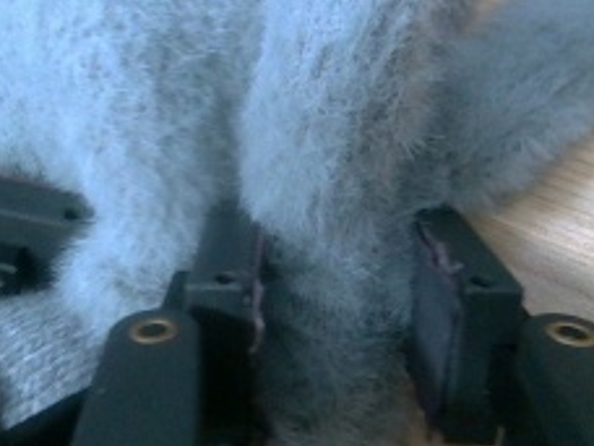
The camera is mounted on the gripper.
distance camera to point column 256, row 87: 84 millimeters
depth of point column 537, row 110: 89 millimeters
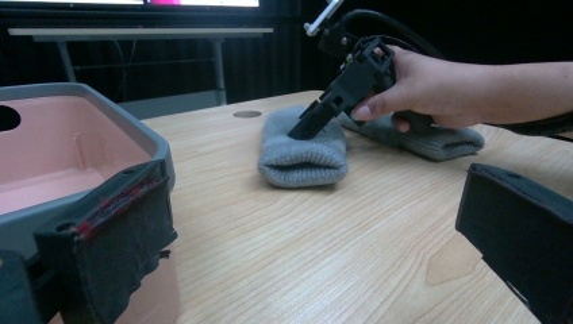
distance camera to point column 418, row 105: 282 millimeters
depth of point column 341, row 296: 164 millimeters
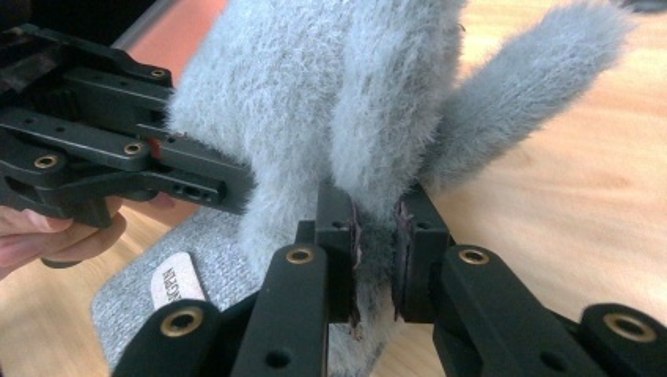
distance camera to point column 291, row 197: 96 millimeters
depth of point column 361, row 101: 80 millimeters
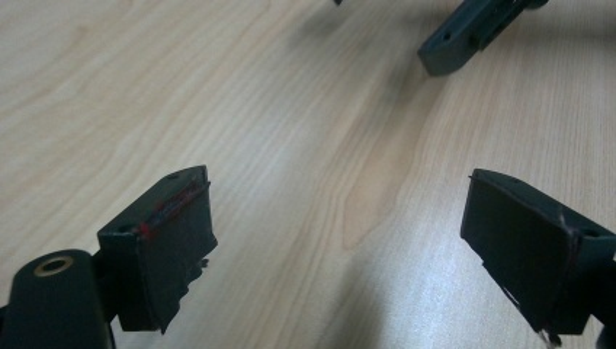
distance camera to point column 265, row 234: 147 millimeters
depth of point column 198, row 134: 177 millimeters
